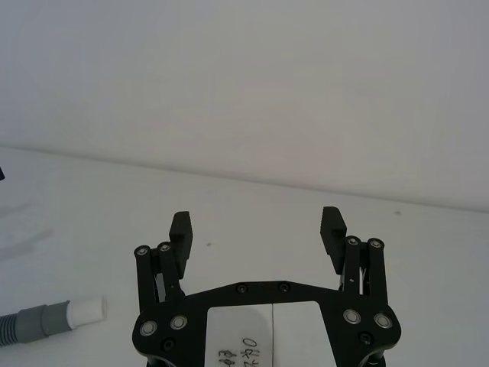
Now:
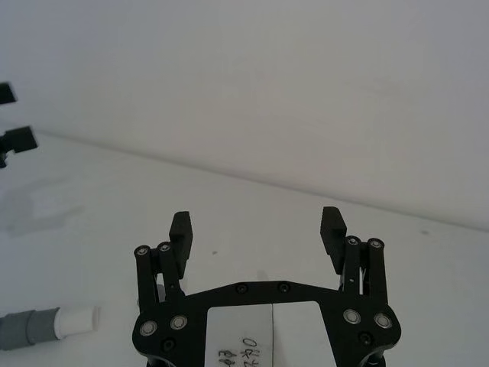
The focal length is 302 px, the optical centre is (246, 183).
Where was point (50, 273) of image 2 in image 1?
[54, 275]
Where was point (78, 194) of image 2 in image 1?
[71, 202]
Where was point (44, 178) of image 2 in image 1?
[36, 190]
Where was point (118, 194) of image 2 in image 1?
[110, 199]
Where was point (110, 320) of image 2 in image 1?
[117, 311]
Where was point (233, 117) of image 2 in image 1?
[215, 119]
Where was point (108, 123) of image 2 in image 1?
[94, 134]
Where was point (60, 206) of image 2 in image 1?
[55, 214]
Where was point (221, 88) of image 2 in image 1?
[202, 93]
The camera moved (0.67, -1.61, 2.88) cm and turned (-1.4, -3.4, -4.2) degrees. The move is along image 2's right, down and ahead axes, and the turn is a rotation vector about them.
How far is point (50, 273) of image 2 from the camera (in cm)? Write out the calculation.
In image 1: (54, 275)
Lens distortion: small
Without the rotation = (54, 275) rotated by (1.4, 3.4, 4.2) degrees = (74, 251)
Shift in x = 74 - 50 = 24 px
Pixels from centre = 74 - 246 = -172 px
Depth = (focal length * move right - pixels from centre * move ahead) / shift = (302 * 0.67 - (-172) * 2.88) / 24 = (202.34 - (-495.36)) / 24 = 697.7 / 24 = 29.1 cm
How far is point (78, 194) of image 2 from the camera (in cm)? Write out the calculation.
In image 1: (71, 202)
Lens distortion: small
Without the rotation = (71, 202) rotated by (1.4, 3.4, 4.2) degrees = (94, 182)
Shift in x = 94 - 78 = 16 px
Pixels from centre = 94 - 246 = -152 px
Depth = (focal length * move right - pixels from centre * move ahead) / shift = (302 * 0.67 - (-152) * 2.88) / 16 = (202.34 - (-437.76)) / 16 = 640.1 / 16 = 40.0 cm
